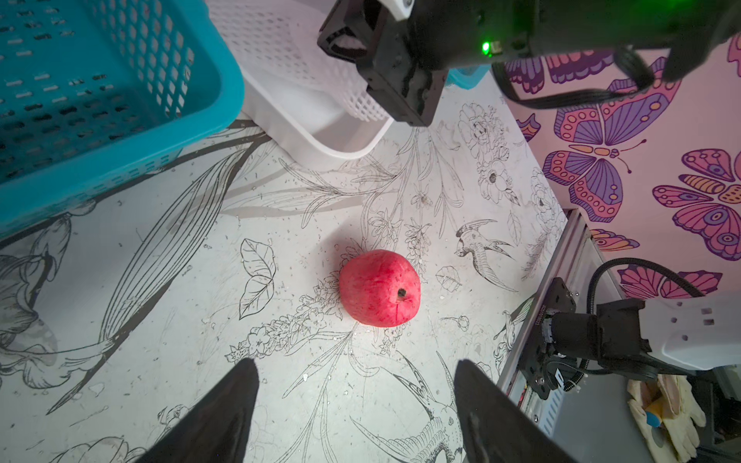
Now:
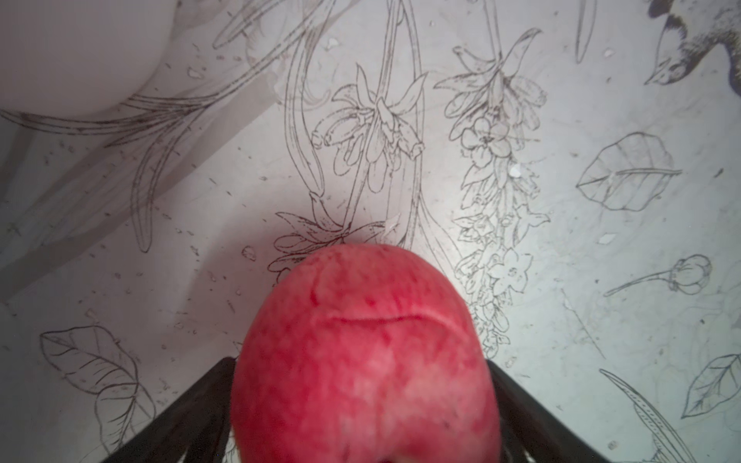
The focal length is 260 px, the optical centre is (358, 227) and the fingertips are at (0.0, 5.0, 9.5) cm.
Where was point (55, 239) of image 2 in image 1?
[273, 207]
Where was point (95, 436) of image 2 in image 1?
[238, 298]
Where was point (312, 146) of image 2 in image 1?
[367, 222]
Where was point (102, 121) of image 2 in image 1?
[309, 181]
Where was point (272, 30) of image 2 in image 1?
[367, 186]
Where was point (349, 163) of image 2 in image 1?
[376, 233]
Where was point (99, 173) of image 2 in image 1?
[300, 194]
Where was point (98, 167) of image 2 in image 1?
[301, 193]
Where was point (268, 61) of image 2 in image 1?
[363, 193]
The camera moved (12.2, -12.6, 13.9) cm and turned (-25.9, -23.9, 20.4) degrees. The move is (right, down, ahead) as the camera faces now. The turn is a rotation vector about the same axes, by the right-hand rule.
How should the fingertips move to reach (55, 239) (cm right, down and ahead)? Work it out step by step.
In image 1: (273, 207)
Lens distortion: small
With the camera's turn undone = (273, 207) rotated by (25.9, 23.9, -20.4) degrees = (356, 96)
Parallax in x = 356 − 55 = 301 px
Pixels from centre = 356 − 358 = -2 px
Depth = (focal length × move right − pixels from centre × move ahead) ÷ parallax = (260 × 12.2 − (-2) × 13.9) ÷ 301 = (3172 − (-27.8)) ÷ 301 = 3199.8 ÷ 301 = 10.6 cm
Right of the camera = (x − centre x) × depth ÷ focal length = (55 − 358) × 10.6 ÷ 260 = -12.4 cm
Down from the camera = (y − centre y) × depth ÷ focal length = (239 − 227) × 10.6 ÷ 260 = 0.5 cm
Offset = (right, down, depth) − fingertips = (-12.4, 0.5, 10.6) − (0.0, 5.0, 9.5) = (-12.4, -4.5, 1.1) cm
Between the fingers? no
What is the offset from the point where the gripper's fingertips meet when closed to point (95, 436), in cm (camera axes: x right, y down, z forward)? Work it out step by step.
In image 1: (238, 298)
Lens distortion: small
With the camera's turn undone = (238, 298) rotated by (25.9, 23.9, -20.4) degrees = (364, 193)
Parallax in x = 364 − 95 = 269 px
Pixels from centre = 364 − 358 = 6 px
Depth = (focal length × move right − pixels from centre × move ahead) ÷ parallax = (260 × 12.2 − 6 × 13.9) ÷ 269 = (3172 − 83.4) ÷ 269 = 3088.6 ÷ 269 = 11.5 cm
Right of the camera ≈ -11.7 cm
Down from the camera ≈ 8.8 cm
Offset = (right, down, depth) − fingertips = (-11.7, 8.8, 11.5) − (0.0, 5.0, 9.5) = (-11.7, 3.8, 2.0) cm
Between the fingers? no
